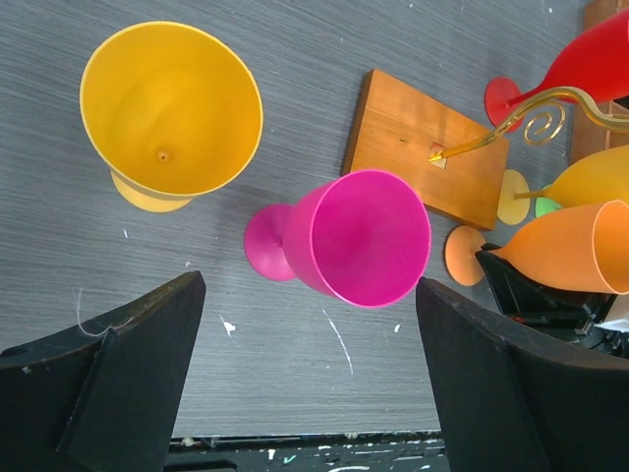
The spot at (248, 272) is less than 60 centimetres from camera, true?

yes

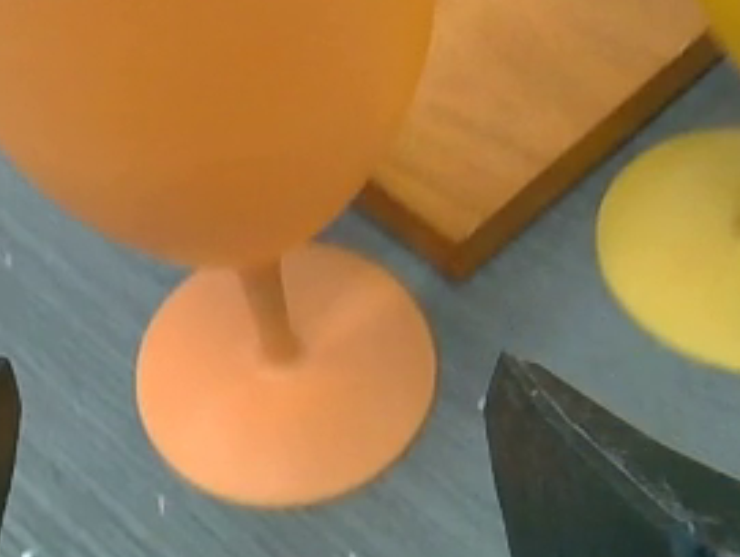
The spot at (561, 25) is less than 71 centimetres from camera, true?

yes

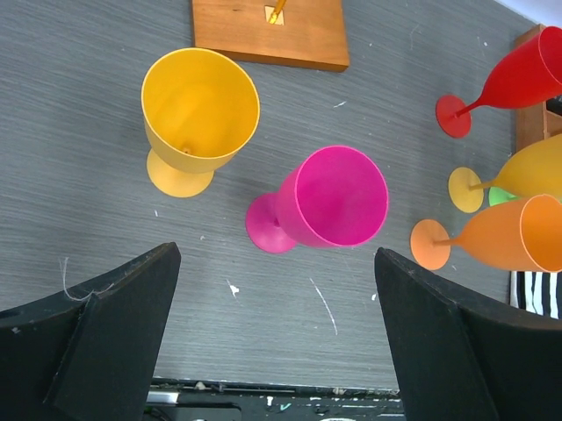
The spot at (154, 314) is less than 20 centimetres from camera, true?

yes

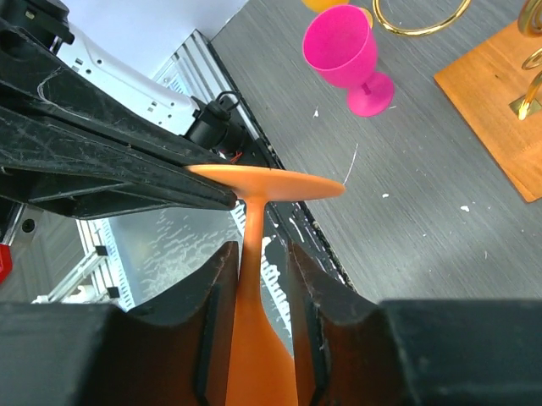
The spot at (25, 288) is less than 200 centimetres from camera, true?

no

